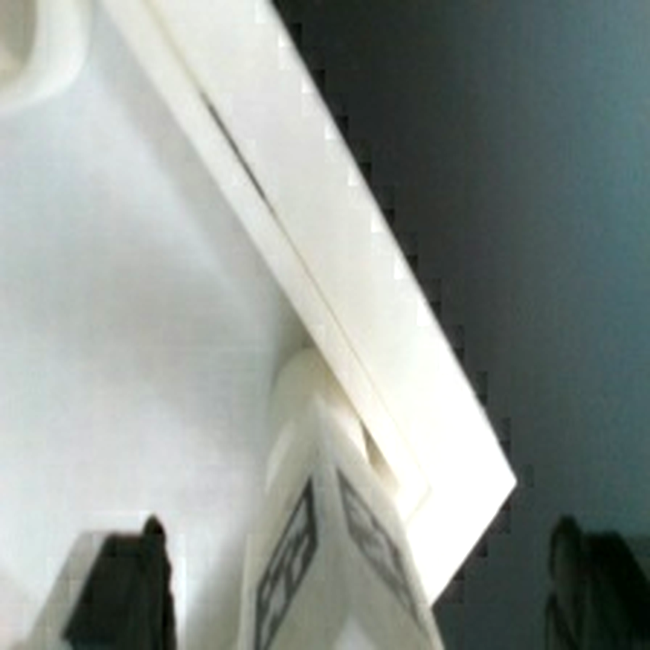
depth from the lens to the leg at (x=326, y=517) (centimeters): 8.7
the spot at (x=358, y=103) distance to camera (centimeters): 14.9
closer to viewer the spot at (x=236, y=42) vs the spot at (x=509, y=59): spot at (x=236, y=42)
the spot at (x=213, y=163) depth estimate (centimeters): 12.2
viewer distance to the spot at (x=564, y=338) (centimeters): 17.4
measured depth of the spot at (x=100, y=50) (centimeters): 13.7
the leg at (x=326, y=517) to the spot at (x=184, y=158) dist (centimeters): 9.0
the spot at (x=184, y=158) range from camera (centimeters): 14.6
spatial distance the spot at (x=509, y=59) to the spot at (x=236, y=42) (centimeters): 9.0
